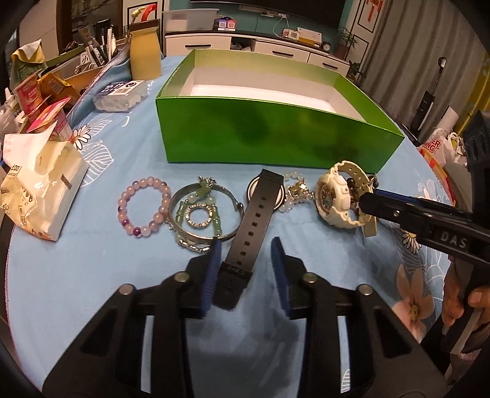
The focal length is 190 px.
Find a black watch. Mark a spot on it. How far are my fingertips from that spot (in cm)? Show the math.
Where the fingertips would meet: at (244, 243), depth ≈ 13.1 cm
Black watch: at (255, 214), depth ≈ 12.6 cm
Ahead = object depth - fingertip depth = 12.6 - 13.1 = -0.5 cm
Right of the fingertips ≈ 0.7 cm
Down from the fingertips ≈ -2.1 cm
Total distance = √(ahead² + right² + down²) = √((-0.5)² + 0.7² + (-2.1)²) = 2.3 cm
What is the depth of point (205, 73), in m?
0.275
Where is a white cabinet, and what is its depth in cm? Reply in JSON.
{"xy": [245, 39], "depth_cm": 138.6}
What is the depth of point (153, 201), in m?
0.151
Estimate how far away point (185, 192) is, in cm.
15.8
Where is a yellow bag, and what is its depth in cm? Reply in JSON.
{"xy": [145, 51], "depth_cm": 25.3}
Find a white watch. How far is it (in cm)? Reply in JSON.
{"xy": [339, 196], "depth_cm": 13.9}
